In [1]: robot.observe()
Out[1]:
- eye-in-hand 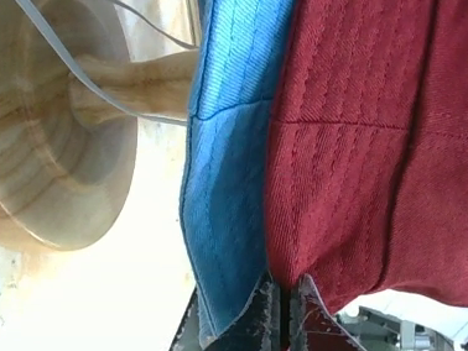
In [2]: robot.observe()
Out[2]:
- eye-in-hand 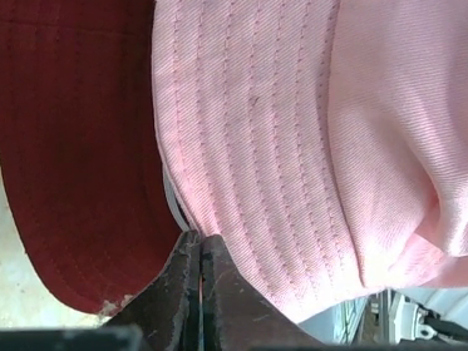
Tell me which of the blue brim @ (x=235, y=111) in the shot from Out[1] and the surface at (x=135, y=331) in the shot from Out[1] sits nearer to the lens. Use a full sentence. Depth-wise, of the blue brim @ (x=235, y=111) in the shot from Out[1] and the surface at (x=135, y=331) in the shot from Out[1], the nearer is the blue brim @ (x=235, y=111) in the shot from Out[1].
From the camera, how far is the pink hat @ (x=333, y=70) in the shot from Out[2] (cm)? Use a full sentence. The range from the camera to the pink hat @ (x=333, y=70) in the shot from Out[2] is 15.5 cm.
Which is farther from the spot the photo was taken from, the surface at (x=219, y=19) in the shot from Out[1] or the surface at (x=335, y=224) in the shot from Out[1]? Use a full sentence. Given the surface at (x=219, y=19) in the shot from Out[1] and the surface at (x=335, y=224) in the shot from Out[1], the farther one from the lens is the surface at (x=335, y=224) in the shot from Out[1].
